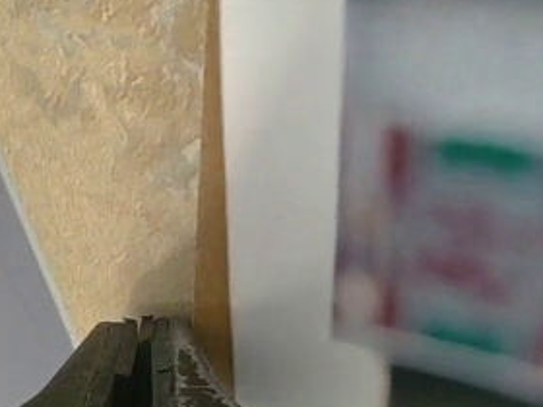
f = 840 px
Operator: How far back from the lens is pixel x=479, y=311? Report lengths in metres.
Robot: ~0.120 metres
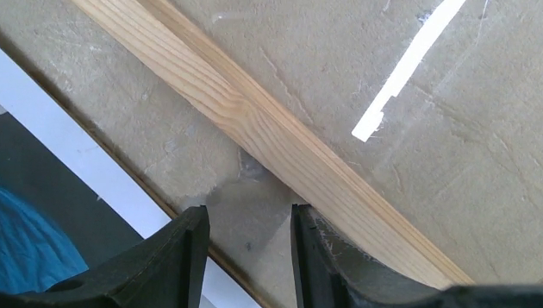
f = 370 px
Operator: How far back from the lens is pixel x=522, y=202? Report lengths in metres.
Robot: ~0.169 metres
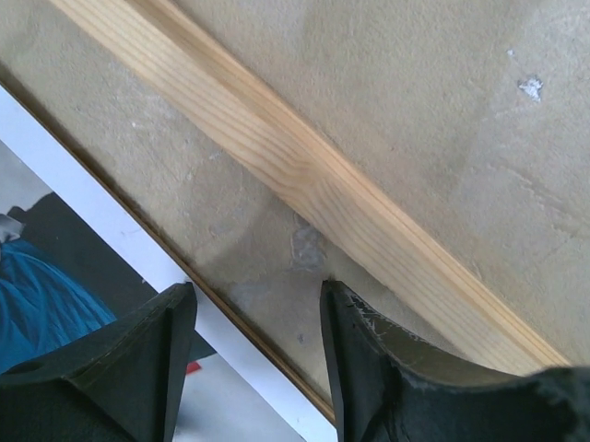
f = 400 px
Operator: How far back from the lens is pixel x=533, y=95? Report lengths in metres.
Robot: ~0.122 metres
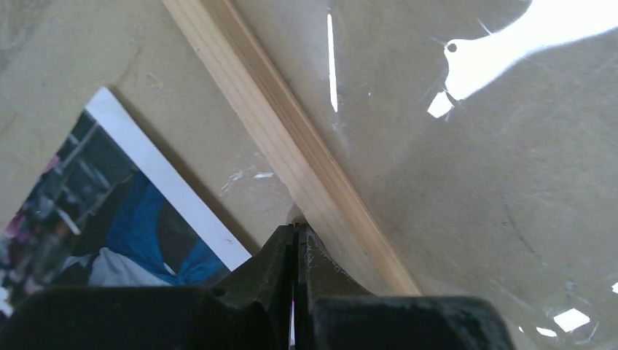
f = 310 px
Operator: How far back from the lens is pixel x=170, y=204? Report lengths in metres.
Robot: ~0.160 metres
